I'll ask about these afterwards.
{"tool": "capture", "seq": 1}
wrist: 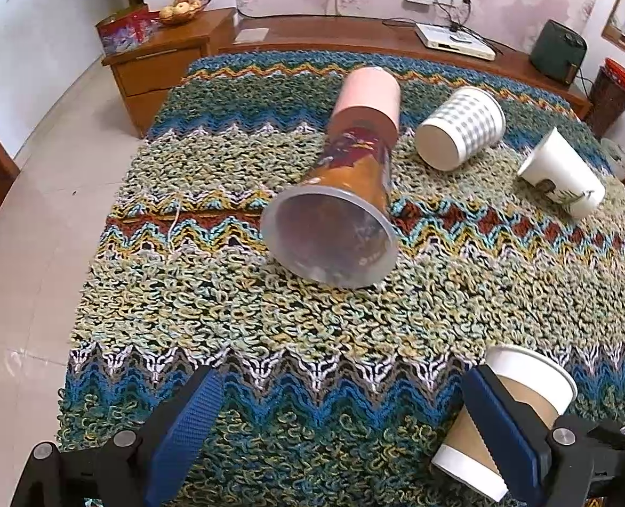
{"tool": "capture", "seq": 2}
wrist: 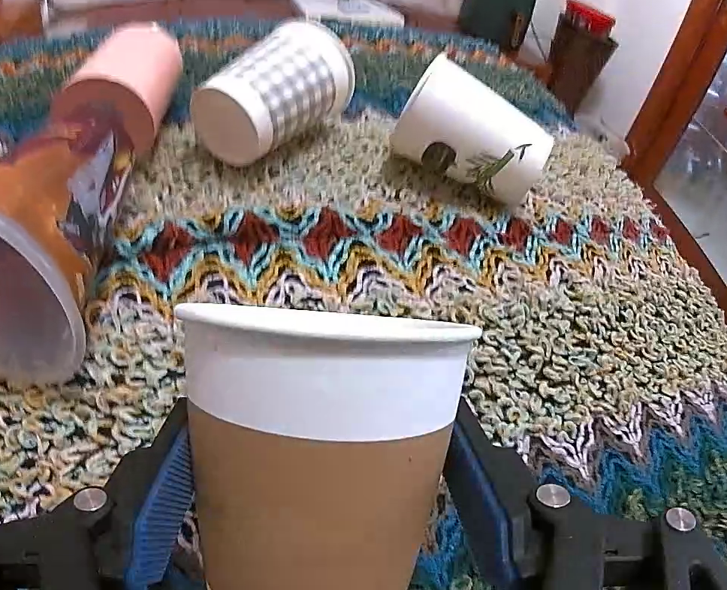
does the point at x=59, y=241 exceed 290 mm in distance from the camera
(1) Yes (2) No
2
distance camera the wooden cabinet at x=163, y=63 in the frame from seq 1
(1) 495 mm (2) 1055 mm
2
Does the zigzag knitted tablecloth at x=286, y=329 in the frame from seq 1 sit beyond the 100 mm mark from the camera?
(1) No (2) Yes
2
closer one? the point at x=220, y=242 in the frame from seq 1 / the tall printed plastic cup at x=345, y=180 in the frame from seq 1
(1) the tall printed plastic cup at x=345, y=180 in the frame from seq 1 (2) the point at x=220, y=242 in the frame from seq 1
1
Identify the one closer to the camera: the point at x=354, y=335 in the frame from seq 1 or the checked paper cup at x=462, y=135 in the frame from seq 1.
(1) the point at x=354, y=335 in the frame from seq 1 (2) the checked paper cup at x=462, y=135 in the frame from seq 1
1
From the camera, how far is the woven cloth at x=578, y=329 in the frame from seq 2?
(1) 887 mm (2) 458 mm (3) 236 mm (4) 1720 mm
3
